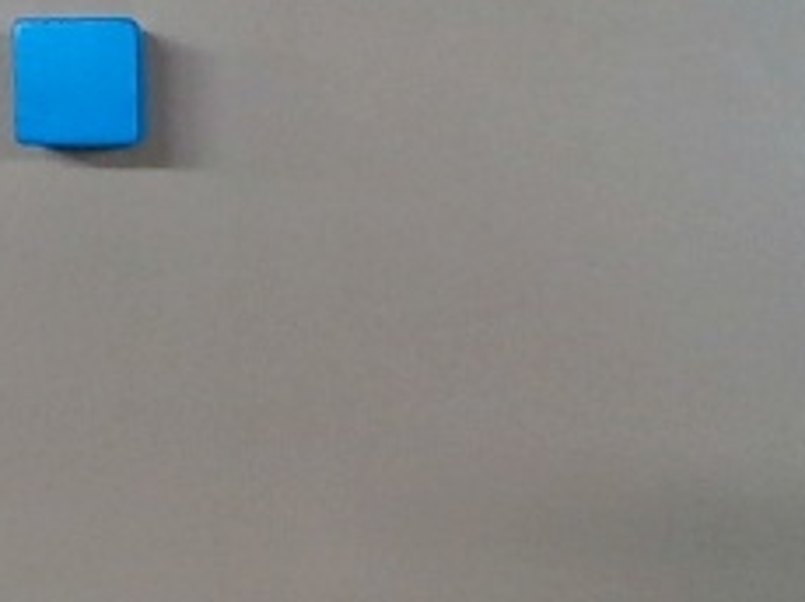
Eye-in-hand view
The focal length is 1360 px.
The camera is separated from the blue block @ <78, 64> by 53 cm.
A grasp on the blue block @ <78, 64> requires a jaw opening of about 5 cm.
